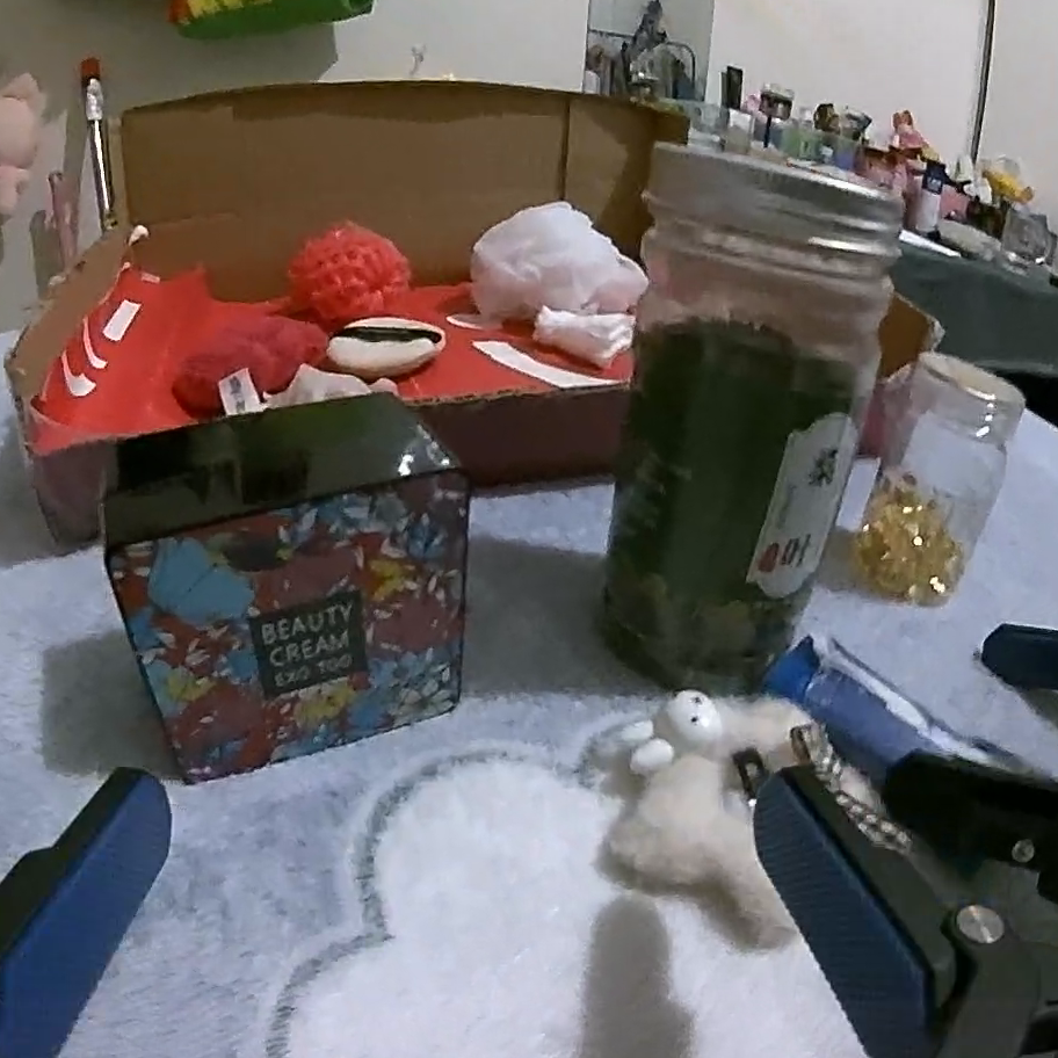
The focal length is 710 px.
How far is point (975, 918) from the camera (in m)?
0.061
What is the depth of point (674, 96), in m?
1.190
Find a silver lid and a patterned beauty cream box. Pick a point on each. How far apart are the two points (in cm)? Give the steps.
Silver lid: at (828, 211), depth: about 10.5 cm
Patterned beauty cream box: at (281, 552), depth: about 12.3 cm
Difference across the image: about 11.6 cm
Depth difference = 12.3 - 10.5 = 1.8 cm
Straight-line distance = sqrt(difference across the image^2 + depth difference^2) = sqrt(11.6^2 + 1.8^2) = 11.7 cm
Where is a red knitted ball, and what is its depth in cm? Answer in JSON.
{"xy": [345, 275], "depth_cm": 33.8}
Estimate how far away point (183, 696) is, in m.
0.131
